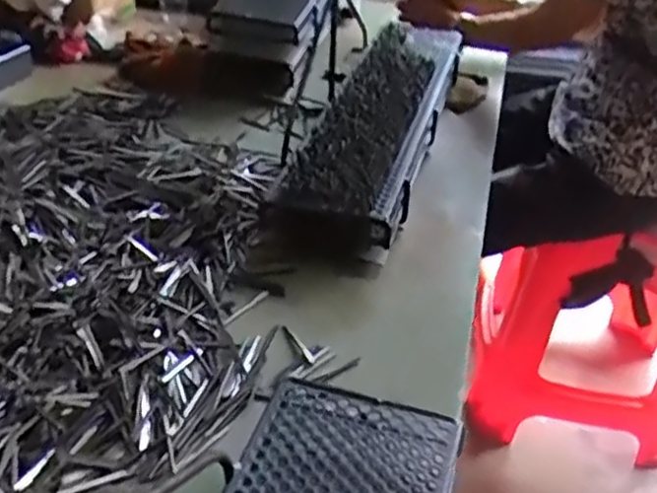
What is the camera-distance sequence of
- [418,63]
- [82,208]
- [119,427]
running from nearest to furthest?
1. [119,427]
2. [82,208]
3. [418,63]

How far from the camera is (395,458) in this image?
50.7 centimetres

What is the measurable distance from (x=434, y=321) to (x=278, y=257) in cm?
18.7

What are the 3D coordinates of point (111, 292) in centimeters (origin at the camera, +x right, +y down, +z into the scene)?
(-21.4, 4.5, 69.6)

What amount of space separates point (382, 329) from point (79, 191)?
1.342 ft

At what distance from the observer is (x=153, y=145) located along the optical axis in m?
1.017

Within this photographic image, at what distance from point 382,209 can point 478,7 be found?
1.939 ft

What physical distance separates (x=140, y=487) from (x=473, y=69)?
0.918 m

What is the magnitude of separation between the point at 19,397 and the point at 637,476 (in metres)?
1.180

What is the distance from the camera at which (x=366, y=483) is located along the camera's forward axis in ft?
1.617

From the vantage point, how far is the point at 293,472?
49.8 centimetres

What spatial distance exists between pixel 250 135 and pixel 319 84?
17.5 centimetres

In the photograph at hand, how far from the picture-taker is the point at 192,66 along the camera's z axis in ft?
3.951

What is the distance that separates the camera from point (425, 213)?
85.4cm

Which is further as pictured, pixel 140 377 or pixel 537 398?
pixel 537 398

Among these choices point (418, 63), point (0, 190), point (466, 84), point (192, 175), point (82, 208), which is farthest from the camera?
point (466, 84)

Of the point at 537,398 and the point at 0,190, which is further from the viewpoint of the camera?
the point at 537,398

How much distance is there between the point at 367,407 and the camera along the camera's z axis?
0.542 m

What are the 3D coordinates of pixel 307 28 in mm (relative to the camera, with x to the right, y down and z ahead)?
(-33, -353, 1141)

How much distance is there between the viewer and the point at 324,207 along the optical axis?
2.558 ft

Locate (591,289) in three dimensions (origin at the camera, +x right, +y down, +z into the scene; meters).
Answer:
(0.456, 0.074, 1.224)

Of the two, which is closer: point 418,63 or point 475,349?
point 418,63

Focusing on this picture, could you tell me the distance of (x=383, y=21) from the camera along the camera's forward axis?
1.287 m
